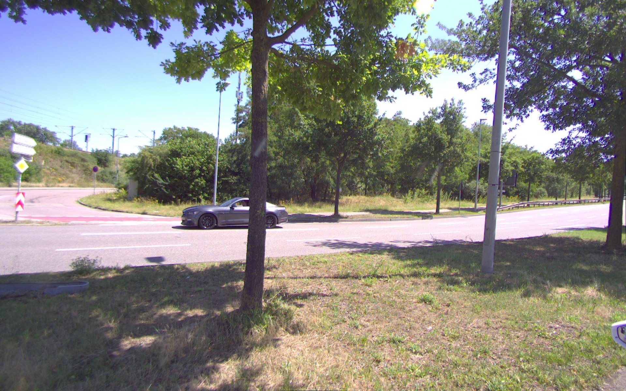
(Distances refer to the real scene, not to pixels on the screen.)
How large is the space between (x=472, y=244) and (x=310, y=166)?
75.7ft

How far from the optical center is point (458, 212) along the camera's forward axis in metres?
27.2

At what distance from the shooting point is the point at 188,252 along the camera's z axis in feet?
25.1

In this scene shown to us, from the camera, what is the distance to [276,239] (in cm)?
1034

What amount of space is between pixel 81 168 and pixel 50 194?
2760 centimetres

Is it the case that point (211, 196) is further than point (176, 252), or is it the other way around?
point (211, 196)

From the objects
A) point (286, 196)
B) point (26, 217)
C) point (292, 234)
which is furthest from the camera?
point (286, 196)

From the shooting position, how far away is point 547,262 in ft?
22.7

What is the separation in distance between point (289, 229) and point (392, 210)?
14832 mm

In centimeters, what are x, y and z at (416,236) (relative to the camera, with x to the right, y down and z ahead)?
(379, 139, 1205)

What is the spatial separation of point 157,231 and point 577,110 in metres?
13.9

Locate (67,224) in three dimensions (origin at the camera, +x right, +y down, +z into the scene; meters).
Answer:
(-9.77, 1.02, 12.64)

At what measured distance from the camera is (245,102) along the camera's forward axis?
11.2ft

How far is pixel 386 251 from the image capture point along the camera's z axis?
25.2 ft

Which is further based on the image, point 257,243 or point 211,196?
point 211,196

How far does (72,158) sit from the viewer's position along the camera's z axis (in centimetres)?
5327

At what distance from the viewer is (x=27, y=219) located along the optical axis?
43.9ft

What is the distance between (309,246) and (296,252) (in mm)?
949

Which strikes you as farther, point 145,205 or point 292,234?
point 145,205

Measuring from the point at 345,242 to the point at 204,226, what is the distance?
22.1 feet

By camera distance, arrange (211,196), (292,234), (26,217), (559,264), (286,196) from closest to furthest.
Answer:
(559,264), (292,234), (26,217), (211,196), (286,196)

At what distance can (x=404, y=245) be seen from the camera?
28.3 feet

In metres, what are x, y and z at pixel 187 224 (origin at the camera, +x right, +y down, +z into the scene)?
(-5.58, 1.11, 14.07)
